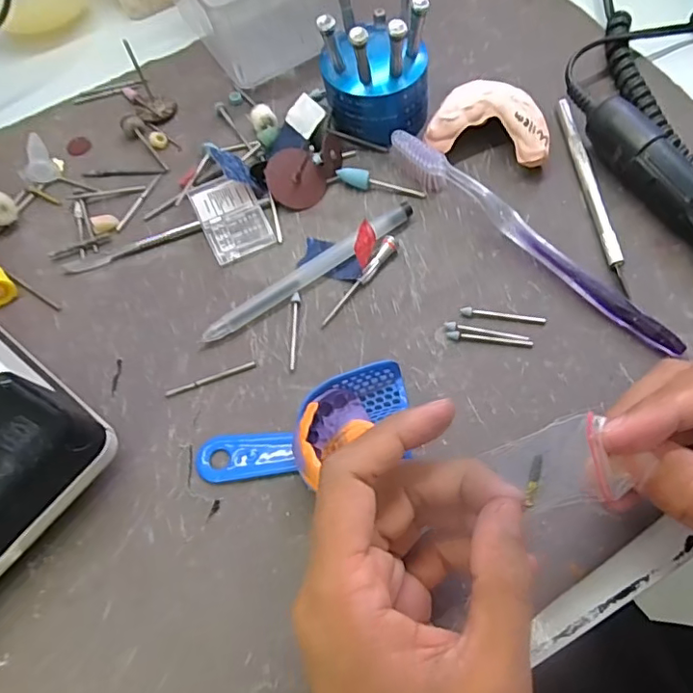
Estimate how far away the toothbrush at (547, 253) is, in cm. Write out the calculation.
Opposite edges: (391, 138), (680, 355)
Real size across the line of sight ≈ 18.7 cm
Size in the image = √((680 - 391)² + (355 - 138)²) = 361 px
Focal length ≈ 540 px
Depth = focal length × real size / size in the image = 540 × 18.7 / 361 = 28.0 cm
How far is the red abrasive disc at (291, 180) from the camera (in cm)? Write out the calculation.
Opposite edges: (295, 148), (295, 211)
Real size across the line of sight ≈ 3.5 cm
Size in the image = 211 - 148 = 63 px
Depth = focal length × real size / size in the image = 540 × 3.5 / 63 = 30.0 cm
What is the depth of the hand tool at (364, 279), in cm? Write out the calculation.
Opposite edges: (396, 239), (321, 325)
Real size across the line of sight ≈ 5.8 cm
Size in the image = √((396 - 321)² + (325 - 239)²) = 114 px
Depth = focal length × real size / size in the image = 540 × 5.8 / 114 = 27.5 cm
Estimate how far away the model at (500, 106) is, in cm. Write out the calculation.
Opposite edges: (426, 126), (549, 148)
Real size across the line of sight ≈ 7.1 cm
Size in the image = √((549 - 426)² + (148 - 126)²) = 125 px
Depth = focal length × real size / size in the image = 540 × 7.1 / 125 = 30.7 cm
